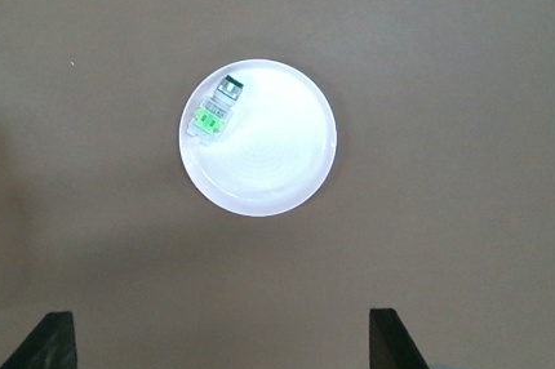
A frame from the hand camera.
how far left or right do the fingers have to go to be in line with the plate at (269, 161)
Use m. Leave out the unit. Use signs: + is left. -0.030
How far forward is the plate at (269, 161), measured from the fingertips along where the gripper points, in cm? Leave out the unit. 43.7
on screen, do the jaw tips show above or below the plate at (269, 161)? below
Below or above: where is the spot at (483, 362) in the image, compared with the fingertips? below
